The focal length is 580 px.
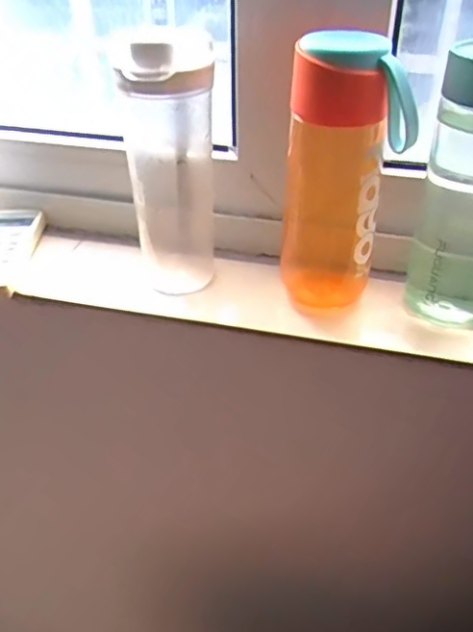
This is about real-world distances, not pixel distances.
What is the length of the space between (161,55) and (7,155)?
25.4 centimetres

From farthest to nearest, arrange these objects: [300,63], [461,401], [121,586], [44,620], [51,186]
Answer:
[44,620] → [121,586] → [51,186] → [461,401] → [300,63]

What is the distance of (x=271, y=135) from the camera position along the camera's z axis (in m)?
0.518

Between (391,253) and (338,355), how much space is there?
10.4cm

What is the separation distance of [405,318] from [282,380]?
0.123 meters

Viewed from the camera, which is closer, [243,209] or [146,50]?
[146,50]

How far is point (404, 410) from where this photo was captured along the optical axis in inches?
18.60

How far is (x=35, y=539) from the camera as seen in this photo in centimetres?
83.1

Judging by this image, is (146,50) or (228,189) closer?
(146,50)

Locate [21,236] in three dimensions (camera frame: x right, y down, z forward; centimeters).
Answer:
(-19.1, -7.1, 52.2)

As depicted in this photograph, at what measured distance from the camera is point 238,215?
1.752ft

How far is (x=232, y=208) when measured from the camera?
1.743 ft

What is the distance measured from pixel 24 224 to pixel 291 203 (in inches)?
10.09

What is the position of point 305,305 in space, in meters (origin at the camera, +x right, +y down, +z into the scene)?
(0.054, -0.008, 0.458)

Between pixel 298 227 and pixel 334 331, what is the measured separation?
3.84 inches

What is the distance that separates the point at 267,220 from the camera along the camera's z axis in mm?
510

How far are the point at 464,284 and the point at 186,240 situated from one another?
0.772ft

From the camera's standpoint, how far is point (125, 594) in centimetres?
82.0

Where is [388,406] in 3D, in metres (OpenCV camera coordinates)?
(0.126, 0.074, 0.477)

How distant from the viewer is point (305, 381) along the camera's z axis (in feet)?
1.640

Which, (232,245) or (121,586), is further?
(121,586)

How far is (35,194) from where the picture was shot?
1.853ft

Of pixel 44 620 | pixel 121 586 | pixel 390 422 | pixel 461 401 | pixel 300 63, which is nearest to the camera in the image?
pixel 300 63
